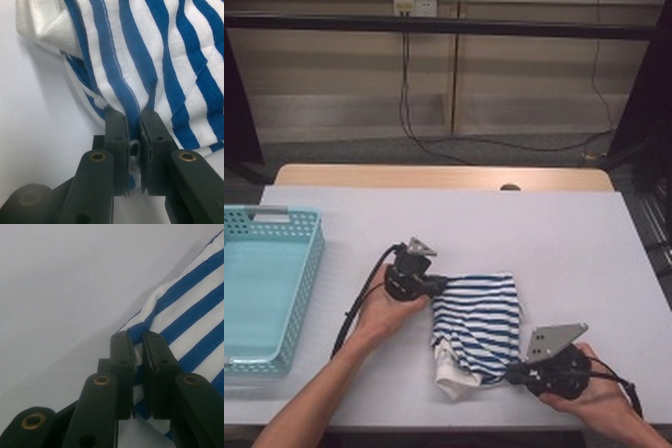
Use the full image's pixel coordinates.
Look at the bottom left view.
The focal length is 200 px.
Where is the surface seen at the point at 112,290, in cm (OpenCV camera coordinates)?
(0.0, -2.9, 13.1)

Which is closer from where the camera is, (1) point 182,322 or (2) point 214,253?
(1) point 182,322

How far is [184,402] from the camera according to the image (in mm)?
60

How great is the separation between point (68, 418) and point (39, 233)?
0.14 m

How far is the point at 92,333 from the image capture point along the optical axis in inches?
4.51

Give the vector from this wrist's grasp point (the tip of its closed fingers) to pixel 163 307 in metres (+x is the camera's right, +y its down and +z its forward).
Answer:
(0.018, -0.024, 0.004)

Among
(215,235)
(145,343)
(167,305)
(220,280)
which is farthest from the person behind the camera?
(215,235)

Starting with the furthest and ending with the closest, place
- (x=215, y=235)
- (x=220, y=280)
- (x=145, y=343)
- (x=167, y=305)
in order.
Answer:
(x=215, y=235), (x=220, y=280), (x=167, y=305), (x=145, y=343)

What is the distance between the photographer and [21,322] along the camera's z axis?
0.11 meters

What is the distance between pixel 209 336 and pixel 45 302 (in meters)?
0.10

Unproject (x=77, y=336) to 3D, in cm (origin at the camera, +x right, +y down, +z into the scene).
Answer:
(-1.9, 0.0, 11.3)

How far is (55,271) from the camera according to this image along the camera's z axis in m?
0.13

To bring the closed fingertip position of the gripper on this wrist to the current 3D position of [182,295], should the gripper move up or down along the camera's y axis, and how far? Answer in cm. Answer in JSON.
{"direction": "up", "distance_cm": 3.3}

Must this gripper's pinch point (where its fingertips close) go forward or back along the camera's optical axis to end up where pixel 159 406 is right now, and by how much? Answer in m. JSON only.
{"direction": "back", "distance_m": 0.037}

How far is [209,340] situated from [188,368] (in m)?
0.02

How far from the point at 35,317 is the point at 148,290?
7.1cm

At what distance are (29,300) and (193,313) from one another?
0.10 m

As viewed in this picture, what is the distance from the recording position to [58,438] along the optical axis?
57 mm

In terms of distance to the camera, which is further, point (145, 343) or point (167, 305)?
point (167, 305)

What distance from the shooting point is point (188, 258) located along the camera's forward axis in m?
0.16

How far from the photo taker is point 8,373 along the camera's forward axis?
0.10 meters

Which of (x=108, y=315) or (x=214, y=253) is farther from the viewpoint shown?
(x=214, y=253)

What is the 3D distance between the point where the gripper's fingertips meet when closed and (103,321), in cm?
2.4

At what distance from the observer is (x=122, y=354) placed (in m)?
0.08

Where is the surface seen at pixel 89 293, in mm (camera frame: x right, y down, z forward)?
(-14, -27, 127)

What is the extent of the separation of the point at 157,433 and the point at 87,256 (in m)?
0.12

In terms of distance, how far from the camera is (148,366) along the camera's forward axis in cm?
8.0
